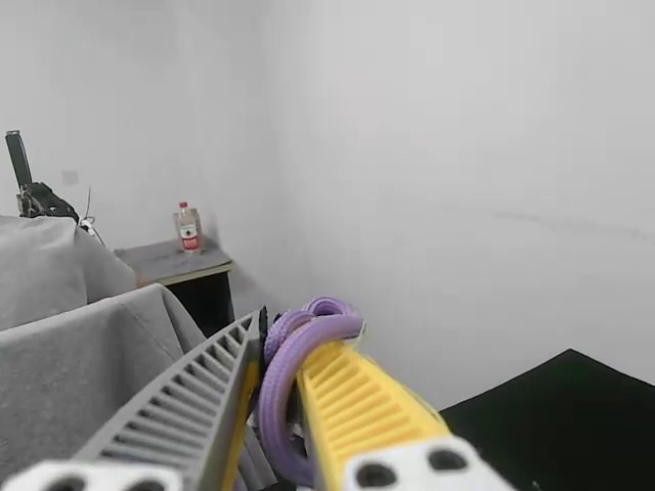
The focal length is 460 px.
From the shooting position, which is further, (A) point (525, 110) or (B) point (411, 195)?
(B) point (411, 195)

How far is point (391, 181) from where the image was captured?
48.87 inches

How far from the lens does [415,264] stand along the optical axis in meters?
1.226

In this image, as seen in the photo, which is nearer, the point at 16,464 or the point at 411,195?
the point at 16,464

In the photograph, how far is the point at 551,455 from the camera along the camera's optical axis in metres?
0.624

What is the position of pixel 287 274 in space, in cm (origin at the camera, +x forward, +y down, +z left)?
(209.8, 15.8, 12.5)

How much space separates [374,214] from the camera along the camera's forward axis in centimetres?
135.5

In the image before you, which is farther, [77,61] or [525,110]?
[77,61]

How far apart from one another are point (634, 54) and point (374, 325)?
1.042m

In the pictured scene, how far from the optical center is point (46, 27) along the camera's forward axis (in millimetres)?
1785

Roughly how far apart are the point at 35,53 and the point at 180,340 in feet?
5.270

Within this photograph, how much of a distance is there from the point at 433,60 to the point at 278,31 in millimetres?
824

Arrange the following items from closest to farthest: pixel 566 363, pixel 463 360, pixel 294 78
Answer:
pixel 566 363 → pixel 463 360 → pixel 294 78

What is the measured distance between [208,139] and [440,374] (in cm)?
145.7

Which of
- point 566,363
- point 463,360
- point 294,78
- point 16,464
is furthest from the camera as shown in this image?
point 294,78

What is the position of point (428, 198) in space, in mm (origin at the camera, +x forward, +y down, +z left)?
(1120, -99, -276)

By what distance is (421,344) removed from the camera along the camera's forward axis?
4.213 feet

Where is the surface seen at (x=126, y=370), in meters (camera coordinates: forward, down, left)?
(0.677, 0.191, 0.274)

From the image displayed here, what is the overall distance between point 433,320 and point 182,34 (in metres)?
1.672

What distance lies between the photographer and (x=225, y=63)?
1.960 metres

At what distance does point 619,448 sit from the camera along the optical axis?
613 millimetres

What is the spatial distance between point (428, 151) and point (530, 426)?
62.7 centimetres

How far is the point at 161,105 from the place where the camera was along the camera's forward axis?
2000 millimetres
